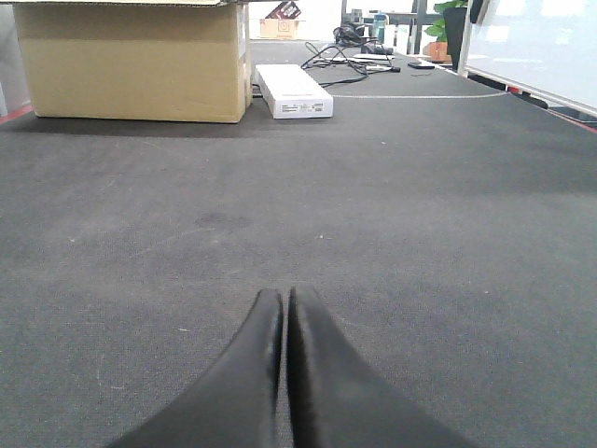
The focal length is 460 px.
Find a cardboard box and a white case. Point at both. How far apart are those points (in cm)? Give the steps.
Cardboard box: at (131, 61), depth ~ 97.4 cm
White case: at (294, 91), depth ~ 113.8 cm
Difference across the image ~ 34.6 cm
Depth difference = 113.8 - 97.4 = 16.4 cm
Straight-line distance = sqrt(difference across the image**2 + depth difference**2) = sqrt(34.6**2 + 16.4**2) = 38.3 cm
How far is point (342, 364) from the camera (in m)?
0.081
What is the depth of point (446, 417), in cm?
30.6
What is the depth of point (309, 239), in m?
0.531
